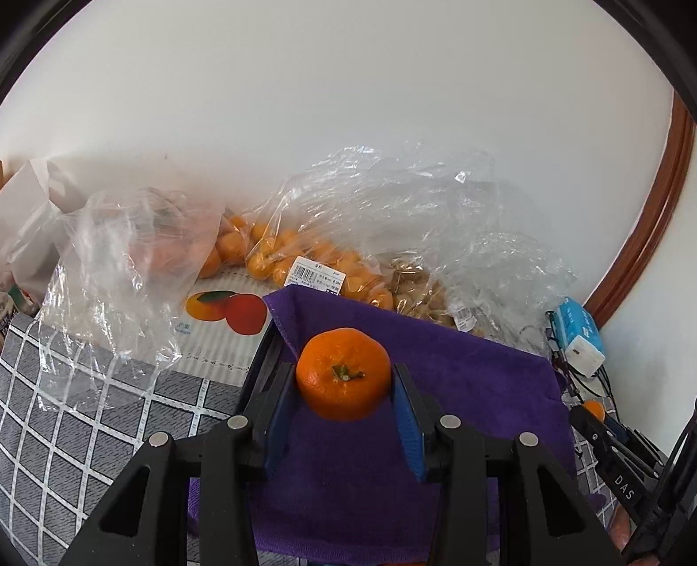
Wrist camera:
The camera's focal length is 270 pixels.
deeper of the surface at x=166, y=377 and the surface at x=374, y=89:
the surface at x=374, y=89
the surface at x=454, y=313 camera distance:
28.9 centimetres
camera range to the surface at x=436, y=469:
5.8 centimetres
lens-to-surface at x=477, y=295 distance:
30.3 centimetres
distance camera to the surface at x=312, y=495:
14.0 centimetres
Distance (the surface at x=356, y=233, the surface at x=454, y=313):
14.4 centimetres
